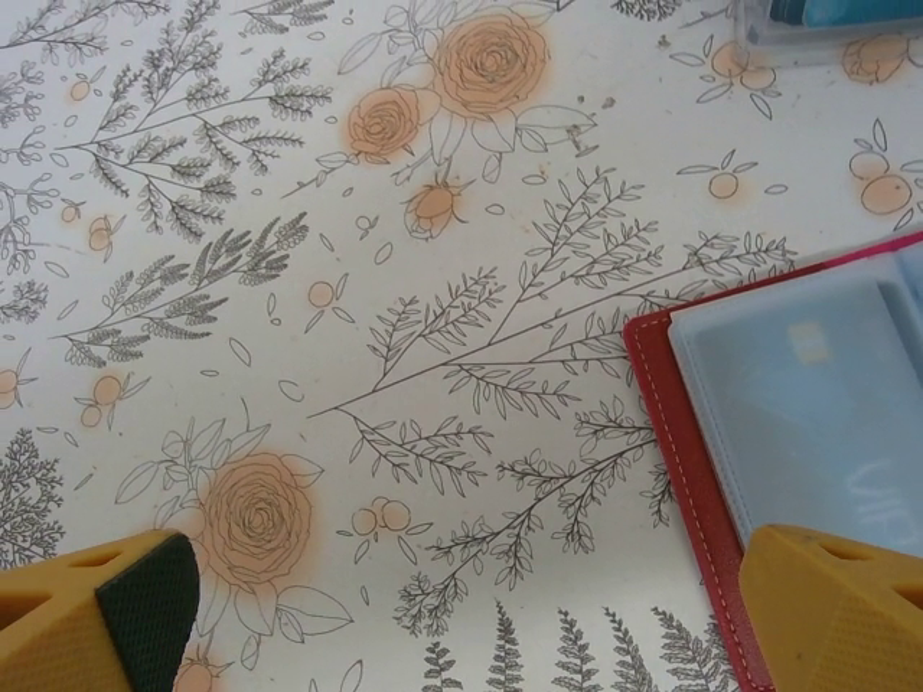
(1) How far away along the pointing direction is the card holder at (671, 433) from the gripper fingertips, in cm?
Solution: Around 6.4 cm.
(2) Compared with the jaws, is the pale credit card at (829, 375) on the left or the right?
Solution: Right.
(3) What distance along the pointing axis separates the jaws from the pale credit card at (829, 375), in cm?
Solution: Around 6.2 cm.
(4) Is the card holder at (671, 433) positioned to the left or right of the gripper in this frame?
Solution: Right.
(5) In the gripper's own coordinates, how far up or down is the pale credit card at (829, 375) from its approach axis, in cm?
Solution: 0.1 cm up.
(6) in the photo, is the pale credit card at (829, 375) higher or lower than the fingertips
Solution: Higher.
